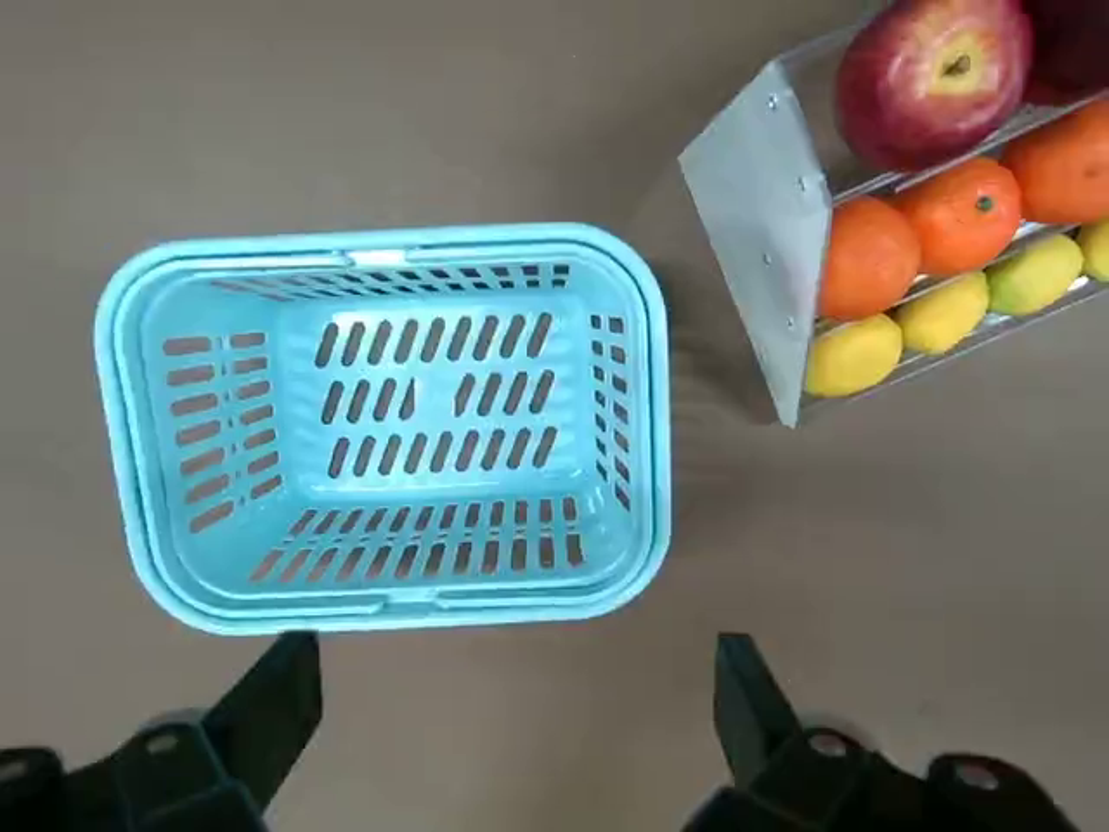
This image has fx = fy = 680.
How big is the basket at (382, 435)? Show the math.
Real size ≈ 32.2 cm
Opposite edges: (110, 441), (669, 417)
Size in the image = sqrt((669 - 110)^2 + (441 - 417)^2) = 560 px
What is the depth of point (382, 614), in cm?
40.5
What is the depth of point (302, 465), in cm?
56.8
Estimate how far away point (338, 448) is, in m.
0.57
